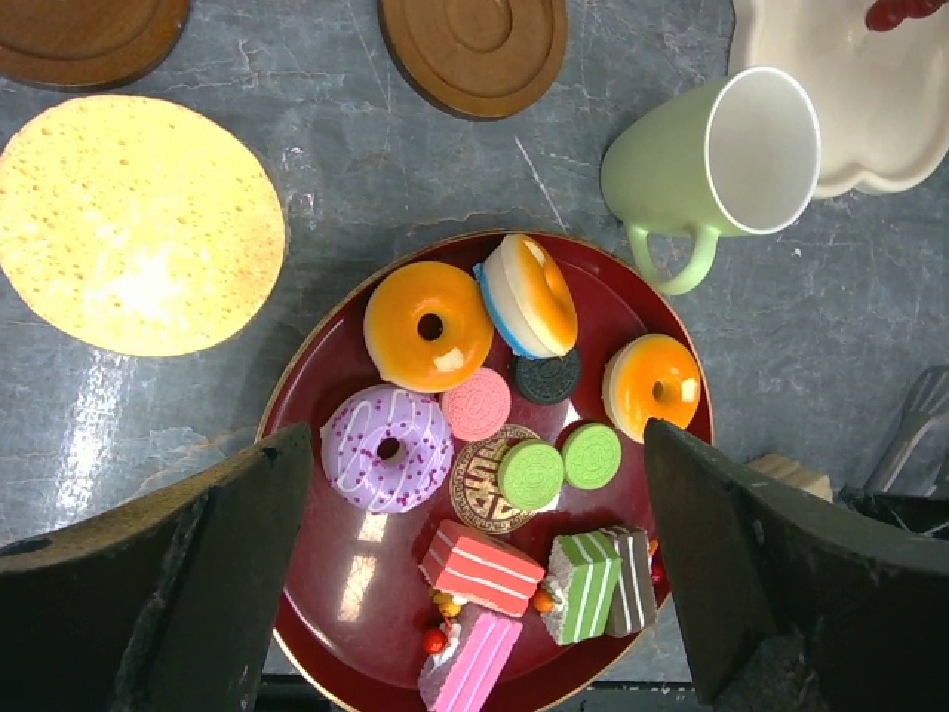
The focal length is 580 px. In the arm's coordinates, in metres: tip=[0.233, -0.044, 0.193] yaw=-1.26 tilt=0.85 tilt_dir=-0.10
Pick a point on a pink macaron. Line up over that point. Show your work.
Pink macaron: at (478, 405)
Going straight down, the gripper lands at: (342, 362)
Error right in the picture ≈ 0.077 m
Error up in the picture ≈ -0.029 m
Picture right, in the arm's axes = (cos(yaw), sin(yaw)) = (cos(-1.26), sin(-1.26)) = (0.306, -0.952)
Picture up, in the arm's axes = (-sin(yaw), cos(yaw)) = (0.952, 0.306)
Move = error right × picture right + error up × picture up = 0.077 × (0.306, -0.952) + (-0.029) × (0.952, 0.306) = (-0.004, -0.082) m
Goal = tip + move = (0.233, -0.044) + (-0.004, -0.082) = (0.229, -0.126) m
Distance to move = √((-0.004)² + (-0.082)²) = 0.082 m
Lined up before the move (within 0.02 m)? 0.082 ≥ 0.02, so no
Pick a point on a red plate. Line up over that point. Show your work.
Red plate: at (319, 386)
Going straight down, the gripper lands at: (342, 362)
Error right in the picture ≈ -0.012 m
Error up in the picture ≈ -0.012 m
Picture right, in the arm's axes = (cos(yaw), sin(yaw)) = (cos(-1.26), sin(-1.26)) = (0.306, -0.952)
Picture up, in the arm's axes = (-sin(yaw), cos(yaw)) = (0.952, 0.306)
Move = error right × picture right + error up × picture up = -0.012 × (0.306, -0.952) + (-0.012) × (0.952, 0.306) = (-0.015, 0.008) m
Goal = tip + move = (0.233, -0.044) + (-0.015, 0.008) = (0.218, -0.036) m
Distance to move = √((-0.015)² + 0.008²) = 0.017 m
Lined up before the move (within 0.02 m)? 0.017 < 0.02, so yes
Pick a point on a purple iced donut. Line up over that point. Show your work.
Purple iced donut: at (387, 450)
Going straight down, the gripper lands at: (342, 362)
Error right in the picture ≈ 0.021 m
Error up in the picture ≈ -0.048 m
Picture right, in the arm's axes = (cos(yaw), sin(yaw)) = (cos(-1.26), sin(-1.26)) = (0.306, -0.952)
Picture up, in the arm's axes = (-sin(yaw), cos(yaw)) = (0.952, 0.306)
Move = error right × picture right + error up × picture up = 0.021 × (0.306, -0.952) + (-0.048) × (0.952, 0.306) = (-0.039, -0.035) m
Goal = tip + move = (0.233, -0.044) + (-0.039, -0.035) = (0.194, -0.079) m
Distance to move = √((-0.039)² + (-0.035)²) = 0.052 m
Lined up before the move (within 0.02 m)? 0.052 ≥ 0.02, so no
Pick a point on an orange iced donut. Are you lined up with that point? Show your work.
Orange iced donut: at (427, 325)
Going straight down, the gripper lands at: (342, 362)
Error right in the picture ≈ 0.042 m
Error up in the picture ≈ 0.020 m
Picture right, in the arm's axes = (cos(yaw), sin(yaw)) = (cos(-1.26), sin(-1.26)) = (0.306, -0.952)
Picture up, in the arm's axes = (-sin(yaw), cos(yaw)) = (0.952, 0.306)
Move = error right × picture right + error up × picture up = 0.042 × (0.306, -0.952) + 0.020 × (0.952, 0.306) = (0.032, -0.034) m
Goal = tip + move = (0.233, -0.044) + (0.032, -0.034) = (0.265, -0.078) m
Distance to move = √(0.032² + (-0.034)²) = 0.047 m
Lined up (within 0.02 m)? 0.047 ≥ 0.02, so no
